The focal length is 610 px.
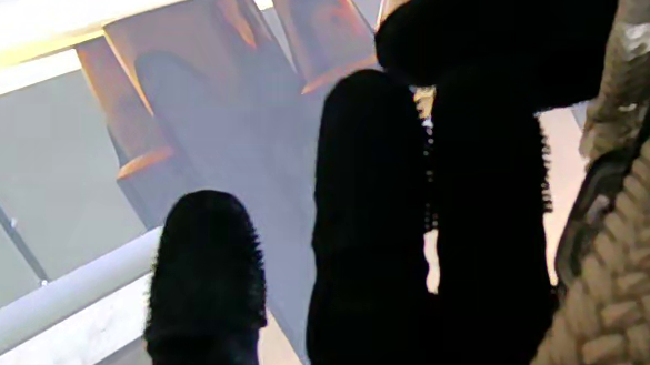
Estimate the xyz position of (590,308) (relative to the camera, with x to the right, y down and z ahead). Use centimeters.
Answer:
(3.7, 1.8, 7.8)

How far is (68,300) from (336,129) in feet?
0.86

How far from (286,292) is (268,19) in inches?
6.46

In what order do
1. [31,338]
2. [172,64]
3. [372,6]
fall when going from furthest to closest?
1. [372,6]
2. [172,64]
3. [31,338]

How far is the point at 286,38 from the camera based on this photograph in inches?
15.52

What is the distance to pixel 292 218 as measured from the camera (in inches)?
15.02

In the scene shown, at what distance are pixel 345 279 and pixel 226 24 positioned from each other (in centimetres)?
30.2

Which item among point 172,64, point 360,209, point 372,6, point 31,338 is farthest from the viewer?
point 372,6

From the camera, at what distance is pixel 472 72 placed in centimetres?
10.6

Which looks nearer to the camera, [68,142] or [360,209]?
[360,209]

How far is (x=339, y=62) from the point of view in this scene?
1.342 feet

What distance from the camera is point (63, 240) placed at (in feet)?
1.08

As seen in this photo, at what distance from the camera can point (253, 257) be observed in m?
0.12

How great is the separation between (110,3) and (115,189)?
0.10 meters

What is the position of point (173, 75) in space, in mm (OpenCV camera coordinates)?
(-77, -57, 362)

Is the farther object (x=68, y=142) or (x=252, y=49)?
(x=252, y=49)

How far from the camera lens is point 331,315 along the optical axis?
0.337 ft

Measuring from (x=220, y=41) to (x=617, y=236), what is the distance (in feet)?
1.06

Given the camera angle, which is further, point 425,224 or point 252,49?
point 252,49

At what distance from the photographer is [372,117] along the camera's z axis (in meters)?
0.10

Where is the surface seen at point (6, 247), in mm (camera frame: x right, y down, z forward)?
(-141, 31, 321)

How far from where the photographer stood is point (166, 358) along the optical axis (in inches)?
4.72

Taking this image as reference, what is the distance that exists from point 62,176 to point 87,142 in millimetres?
20
